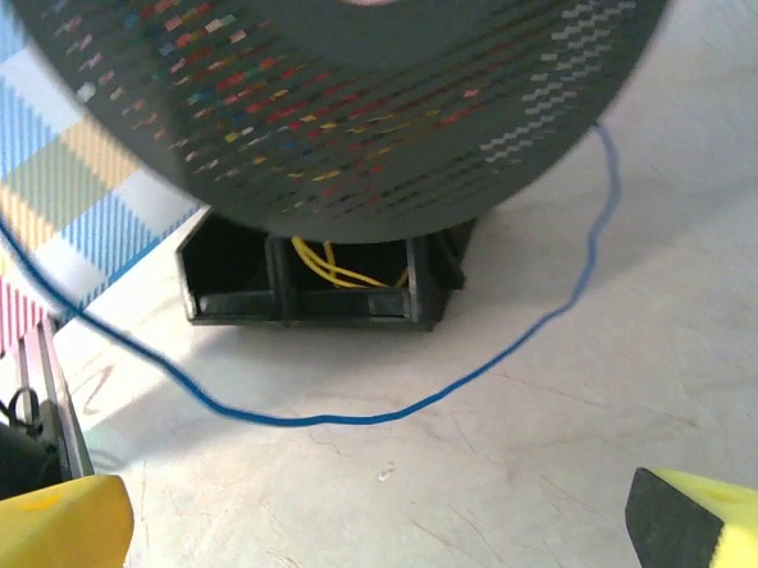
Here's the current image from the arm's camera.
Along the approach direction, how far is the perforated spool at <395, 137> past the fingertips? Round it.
around 9 cm

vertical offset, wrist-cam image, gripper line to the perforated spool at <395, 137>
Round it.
5 cm up

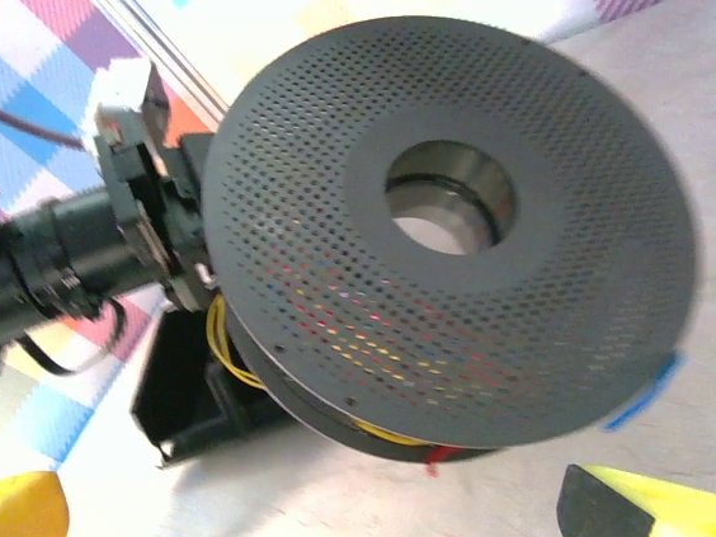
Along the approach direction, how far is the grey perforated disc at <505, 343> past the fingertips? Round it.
around 8 cm

